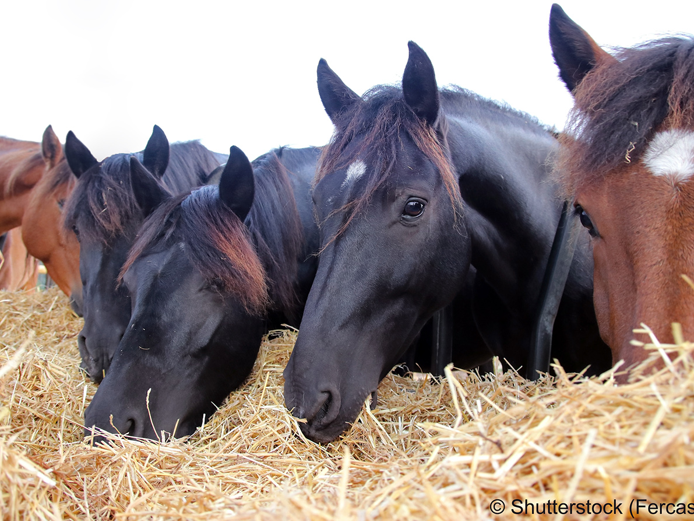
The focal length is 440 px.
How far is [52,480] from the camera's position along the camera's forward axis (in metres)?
1.15

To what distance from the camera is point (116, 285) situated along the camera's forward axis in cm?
275

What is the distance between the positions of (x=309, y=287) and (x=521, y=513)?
193cm

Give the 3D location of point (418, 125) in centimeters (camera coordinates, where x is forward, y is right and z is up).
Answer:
(200, 32, 61)

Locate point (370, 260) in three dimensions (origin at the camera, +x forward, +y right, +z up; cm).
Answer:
(179, 10, 0)

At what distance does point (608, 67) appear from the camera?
5.30ft

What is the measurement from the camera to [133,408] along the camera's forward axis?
6.12ft

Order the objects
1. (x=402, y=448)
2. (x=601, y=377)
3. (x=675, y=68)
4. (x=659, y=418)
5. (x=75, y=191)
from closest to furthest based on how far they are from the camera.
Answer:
(x=659, y=418) < (x=601, y=377) < (x=675, y=68) < (x=402, y=448) < (x=75, y=191)

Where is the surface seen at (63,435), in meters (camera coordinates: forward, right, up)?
(2.03, -1.31, -0.80)

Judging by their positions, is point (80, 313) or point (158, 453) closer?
point (158, 453)

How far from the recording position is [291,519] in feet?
2.89

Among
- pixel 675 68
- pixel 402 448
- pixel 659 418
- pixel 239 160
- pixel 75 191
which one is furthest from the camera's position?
pixel 75 191

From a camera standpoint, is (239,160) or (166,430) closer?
(166,430)

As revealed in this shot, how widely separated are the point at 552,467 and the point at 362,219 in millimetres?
1180

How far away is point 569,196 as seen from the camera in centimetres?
178

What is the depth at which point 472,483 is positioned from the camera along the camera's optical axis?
887 mm

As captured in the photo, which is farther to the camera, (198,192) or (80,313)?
(80,313)

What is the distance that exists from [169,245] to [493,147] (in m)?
1.73

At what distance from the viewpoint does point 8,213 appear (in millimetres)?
5065

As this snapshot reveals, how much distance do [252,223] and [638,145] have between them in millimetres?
1754

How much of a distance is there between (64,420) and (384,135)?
200 centimetres

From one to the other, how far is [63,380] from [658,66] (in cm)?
310

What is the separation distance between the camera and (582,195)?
62.7 inches
